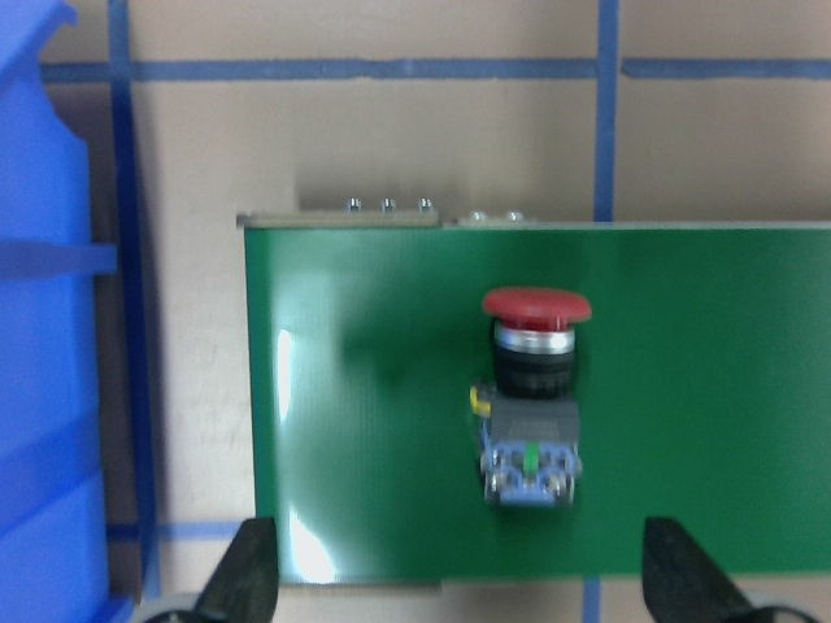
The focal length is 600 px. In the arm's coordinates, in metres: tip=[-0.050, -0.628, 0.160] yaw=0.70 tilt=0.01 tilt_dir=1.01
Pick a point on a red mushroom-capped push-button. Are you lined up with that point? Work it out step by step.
Red mushroom-capped push-button: at (521, 308)
Spot straight below the gripper: (446, 427)
Offset right in the image ≈ 0.028 m
Offset up in the image ≈ 0.052 m
Image right, in the arm's axes = (cos(yaw), sin(yaw)) = (cos(0.70), sin(0.70)) = (0.765, 0.644)
Image up, in the arm's axes = (-sin(yaw), cos(yaw)) = (-0.644, 0.765)
Move = offset right × image right + offset up × image up = 0.028 × (0.765, 0.644) + 0.052 × (-0.644, 0.765) = (-0.012, 0.058) m
Target = tip + move = (-0.050, -0.628) + (-0.012, 0.058) = (-0.062, -0.570) m
Distance to move = √((-0.012)² + 0.058²) = 0.059 m
Lined up (within 0.02 m)? 0.059 ≥ 0.02, so no
